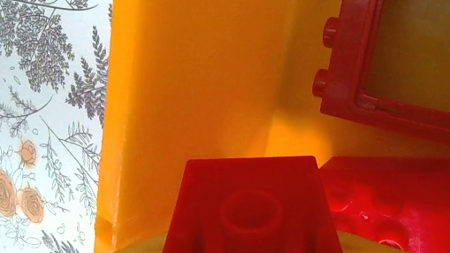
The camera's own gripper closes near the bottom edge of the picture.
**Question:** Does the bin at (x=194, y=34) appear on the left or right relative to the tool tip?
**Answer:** left

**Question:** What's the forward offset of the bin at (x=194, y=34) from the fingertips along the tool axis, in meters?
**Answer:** 0.019

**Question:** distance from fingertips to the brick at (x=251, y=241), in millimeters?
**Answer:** 31

